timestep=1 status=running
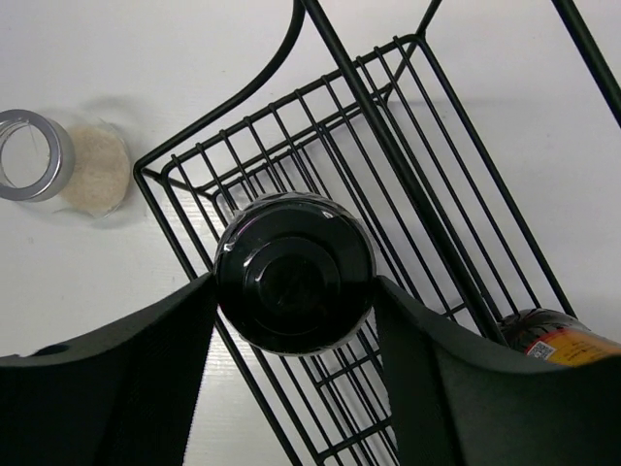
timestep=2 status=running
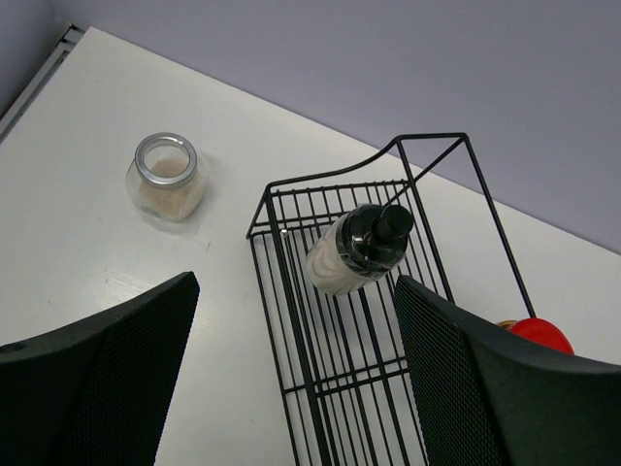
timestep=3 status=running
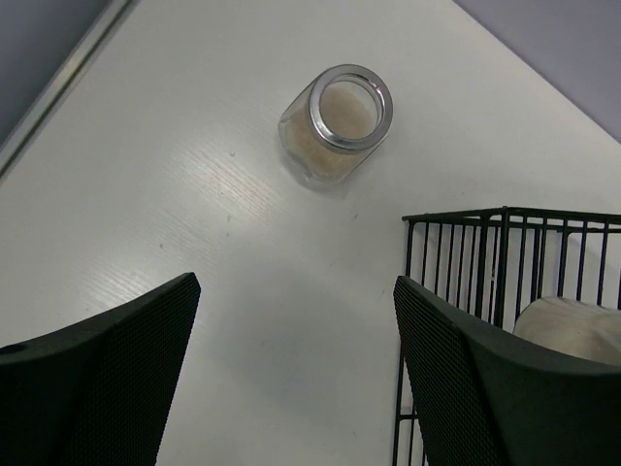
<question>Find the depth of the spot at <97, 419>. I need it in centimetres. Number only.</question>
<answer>8.2</answer>
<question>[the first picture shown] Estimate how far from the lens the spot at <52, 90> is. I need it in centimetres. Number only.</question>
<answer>38.3</answer>
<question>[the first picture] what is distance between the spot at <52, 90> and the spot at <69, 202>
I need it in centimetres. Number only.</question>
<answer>14.0</answer>
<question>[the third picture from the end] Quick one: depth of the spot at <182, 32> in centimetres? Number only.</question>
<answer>37.8</answer>
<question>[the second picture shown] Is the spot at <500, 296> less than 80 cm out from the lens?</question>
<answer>yes</answer>
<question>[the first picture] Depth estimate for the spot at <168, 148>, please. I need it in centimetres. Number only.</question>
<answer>20.2</answer>
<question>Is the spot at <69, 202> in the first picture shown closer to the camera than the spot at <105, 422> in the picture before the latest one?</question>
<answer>no</answer>
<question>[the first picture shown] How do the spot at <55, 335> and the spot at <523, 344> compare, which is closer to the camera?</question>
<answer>spot at <523, 344></answer>
